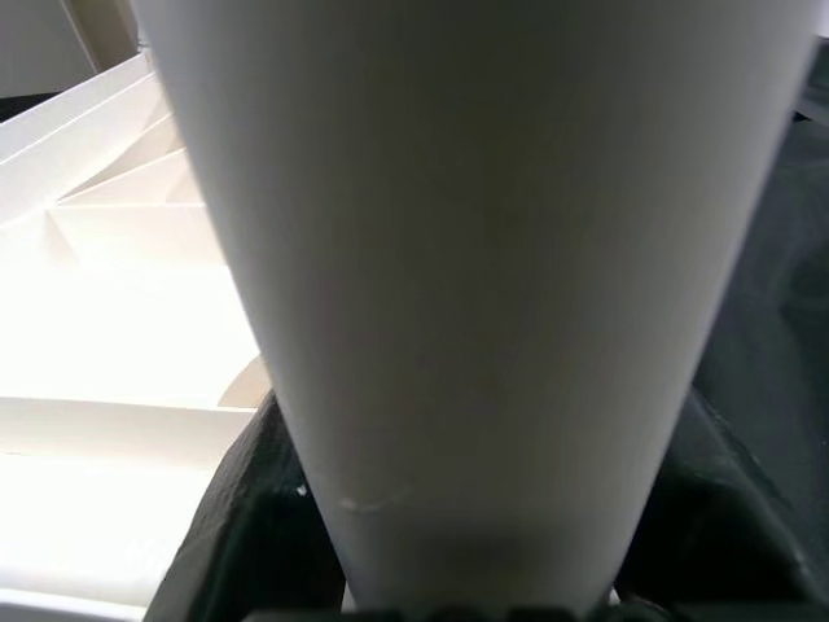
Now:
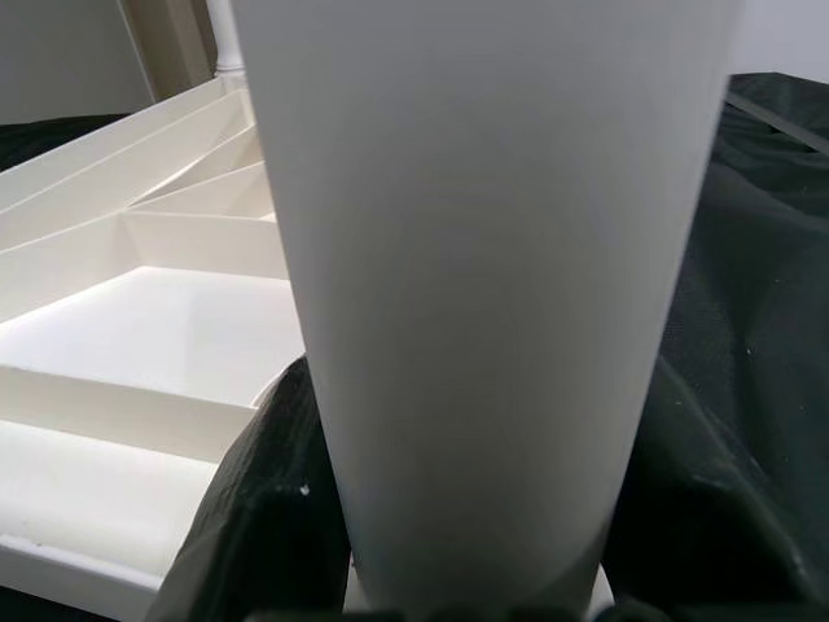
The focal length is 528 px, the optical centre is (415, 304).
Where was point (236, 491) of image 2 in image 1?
on the gripper
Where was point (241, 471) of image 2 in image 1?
on the gripper
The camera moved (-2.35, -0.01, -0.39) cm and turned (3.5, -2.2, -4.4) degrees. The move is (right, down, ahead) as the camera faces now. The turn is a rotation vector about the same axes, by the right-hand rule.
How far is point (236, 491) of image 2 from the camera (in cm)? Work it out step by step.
Same point in image 1: it moves with the camera, so can't triangulate
Depth: about 5.7 cm
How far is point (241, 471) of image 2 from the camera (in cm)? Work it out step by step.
Same point in image 1: it moves with the camera, so can't triangulate
Depth: about 5.9 cm
